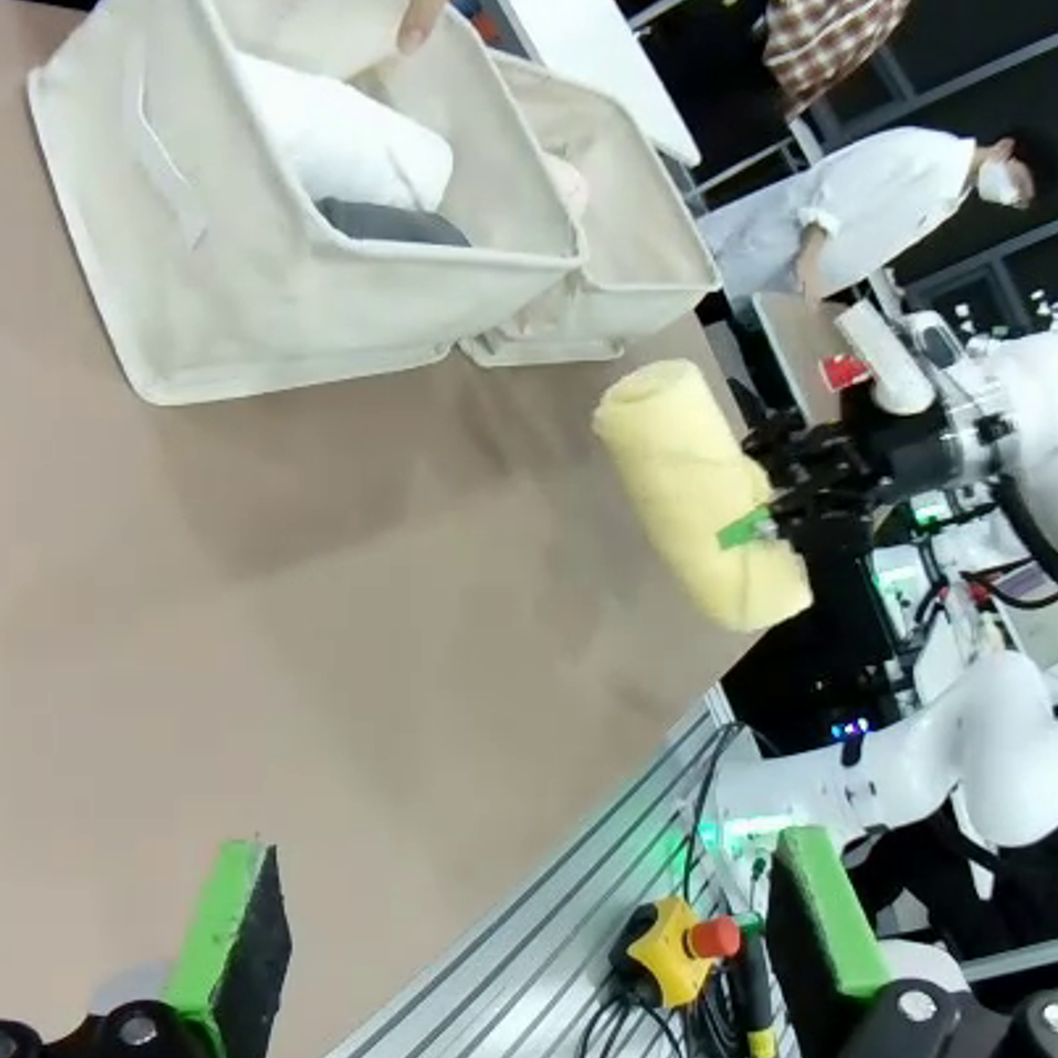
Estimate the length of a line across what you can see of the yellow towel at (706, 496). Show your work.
Physical size ≈ 9.0 cm
Edges: (645, 528), (762, 468)
Size in pixels = sqrt((762 - 645)^2 + (528 - 468)^2) = 131 px
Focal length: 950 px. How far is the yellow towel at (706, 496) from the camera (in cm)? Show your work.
Depth = focal length * physical size / size in pixels = 950 * 9.0 / 131 = 65.3 cm
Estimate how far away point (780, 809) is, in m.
1.017
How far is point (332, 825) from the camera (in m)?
0.449
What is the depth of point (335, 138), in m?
0.514
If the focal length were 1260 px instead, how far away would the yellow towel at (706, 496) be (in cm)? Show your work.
Depth = focal length * physical size / size in pixels = 1260 * 9.0 / 131 = 86.6 cm
